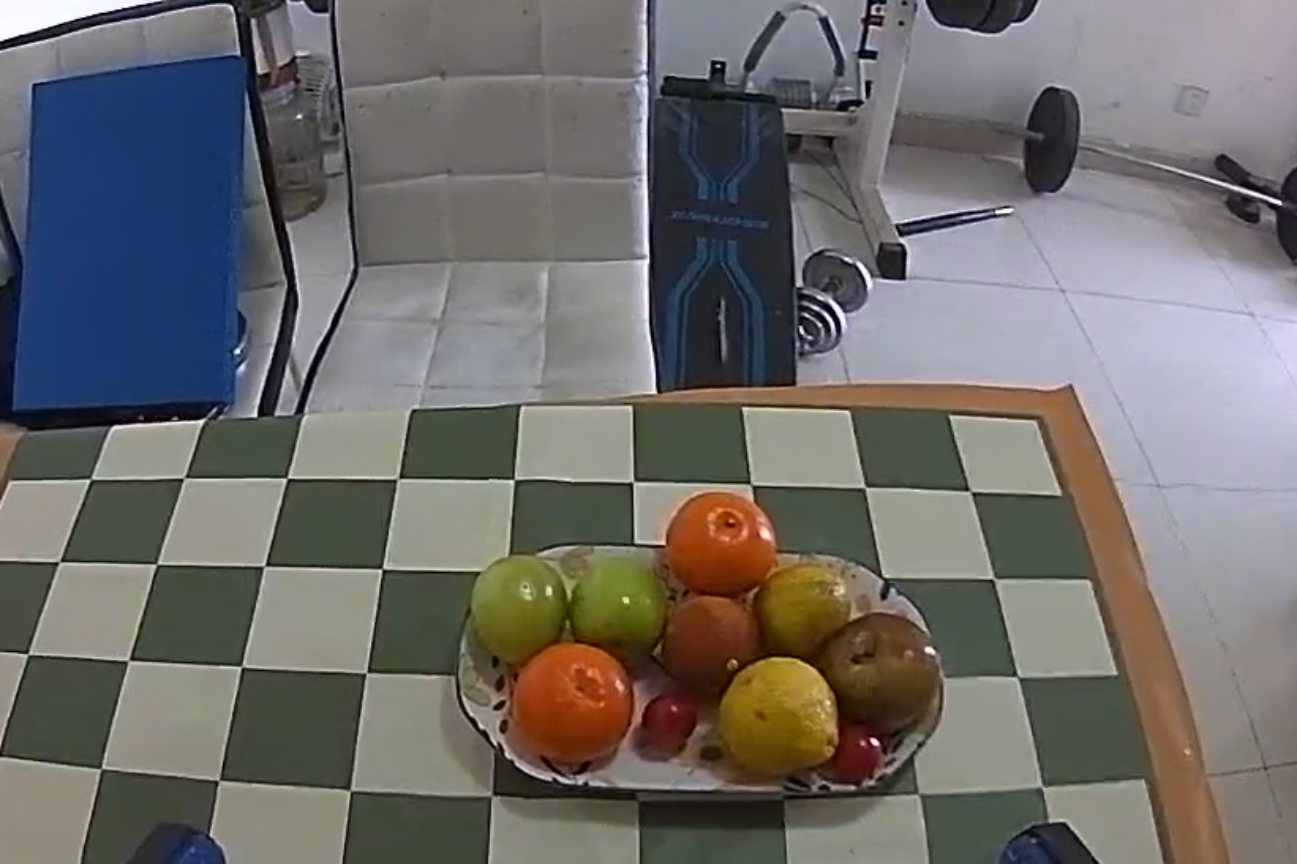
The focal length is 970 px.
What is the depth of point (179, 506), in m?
0.625
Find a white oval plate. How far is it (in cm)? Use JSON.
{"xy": [612, 774], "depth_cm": 50.4}
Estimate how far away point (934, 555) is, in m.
0.614
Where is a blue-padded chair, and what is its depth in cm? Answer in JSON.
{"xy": [135, 239], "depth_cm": 101.3}
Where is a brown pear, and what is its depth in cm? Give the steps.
Position in the image: (880, 665)
Edge pixels: (858, 619), (912, 728)
Apparent span = √((912 - 858)² + (728 - 619)²) = 122 px
Real span ≈ 6.6 cm
Depth = focal length × real span / apparent span = 970 × 6.6 / 122 = 52.5 cm
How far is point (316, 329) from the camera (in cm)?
129.0
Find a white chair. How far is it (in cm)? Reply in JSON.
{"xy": [490, 191], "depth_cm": 118.8}
